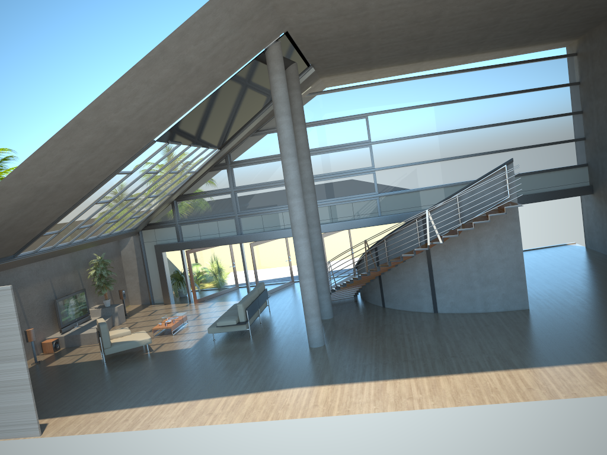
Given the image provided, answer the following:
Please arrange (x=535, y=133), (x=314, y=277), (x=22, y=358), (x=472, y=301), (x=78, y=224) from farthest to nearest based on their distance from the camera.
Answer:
(x=535, y=133) → (x=78, y=224) → (x=472, y=301) → (x=314, y=277) → (x=22, y=358)

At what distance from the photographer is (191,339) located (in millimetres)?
14324

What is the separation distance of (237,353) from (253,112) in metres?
7.15

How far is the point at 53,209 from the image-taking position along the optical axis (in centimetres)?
1188

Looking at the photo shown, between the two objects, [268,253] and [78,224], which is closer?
[78,224]

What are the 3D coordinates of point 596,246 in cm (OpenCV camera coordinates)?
(1005, 66, 1803)

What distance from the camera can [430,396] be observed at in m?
8.69

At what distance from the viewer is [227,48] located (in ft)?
33.5

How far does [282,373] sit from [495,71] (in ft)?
41.6

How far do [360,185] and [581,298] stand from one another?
25.2ft

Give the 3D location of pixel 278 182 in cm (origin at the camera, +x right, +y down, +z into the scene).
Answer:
(-85, -155, 1820)

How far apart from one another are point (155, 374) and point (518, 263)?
29.1 feet

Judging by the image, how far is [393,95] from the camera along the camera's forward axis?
17.6 metres

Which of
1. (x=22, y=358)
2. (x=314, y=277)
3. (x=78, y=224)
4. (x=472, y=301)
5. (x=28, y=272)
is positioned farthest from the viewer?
(x=28, y=272)

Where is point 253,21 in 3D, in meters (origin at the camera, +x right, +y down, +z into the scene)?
(-0.94, -3.86, 9.86)

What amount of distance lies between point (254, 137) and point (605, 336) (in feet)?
40.1

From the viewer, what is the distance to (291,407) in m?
9.07

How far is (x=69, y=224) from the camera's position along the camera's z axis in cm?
1346

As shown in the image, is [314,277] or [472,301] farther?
[472,301]

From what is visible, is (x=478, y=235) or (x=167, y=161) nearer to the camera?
(x=478, y=235)

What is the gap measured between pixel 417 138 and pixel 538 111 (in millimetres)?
4189

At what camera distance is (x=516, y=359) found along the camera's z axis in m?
9.71

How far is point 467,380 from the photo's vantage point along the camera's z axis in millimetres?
9118
